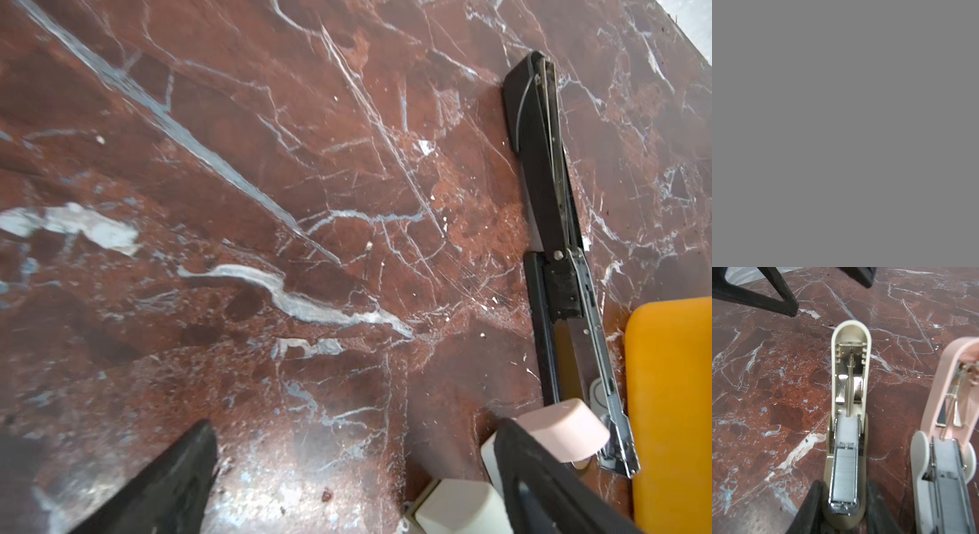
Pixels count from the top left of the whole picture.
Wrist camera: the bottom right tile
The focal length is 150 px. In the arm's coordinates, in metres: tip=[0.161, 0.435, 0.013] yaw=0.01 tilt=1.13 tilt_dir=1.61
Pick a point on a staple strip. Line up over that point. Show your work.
Staple strip: at (845, 475)
Spot straight below the gripper: (839, 487)
Offset right in the picture ≈ 0.004 m
Offset up in the picture ≈ 0.003 m
Picture right, in the arm's axes = (cos(yaw), sin(yaw)) = (cos(0.01), sin(0.01)) = (1.000, 0.010)
Picture up, in the arm's axes = (-sin(yaw), cos(yaw)) = (-0.010, 1.000)
Move = offset right × picture right + offset up × picture up = 0.004 × (1.000, 0.010) + 0.003 × (-0.010, 1.000) = (0.004, 0.003) m
Target = tip + move = (0.161, 0.435) + (0.004, 0.003) = (0.165, 0.438) m
Length of the move = √(0.004² + 0.003²) = 0.005 m
Lined up before the move (within 0.02 m)? 0.005 < 0.02, so yes
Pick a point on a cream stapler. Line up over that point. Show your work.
Cream stapler: at (848, 429)
Spot straight below the gripper: (839, 487)
Offset right in the picture ≈ 0.007 m
Offset up in the picture ≈ 0.029 m
Picture right, in the arm's axes = (cos(yaw), sin(yaw)) = (cos(0.01), sin(0.01)) = (1.000, 0.010)
Picture up, in the arm's axes = (-sin(yaw), cos(yaw)) = (-0.010, 1.000)
Move = offset right × picture right + offset up × picture up = 0.007 × (1.000, 0.010) + 0.029 × (-0.010, 1.000) = (0.007, 0.029) m
Target = tip + move = (0.161, 0.435) + (0.007, 0.029) = (0.168, 0.464) m
Length of the move = √(0.007² + 0.029²) = 0.030 m
Lined up before the move (within 0.02 m)? 0.030 ≥ 0.02, so no
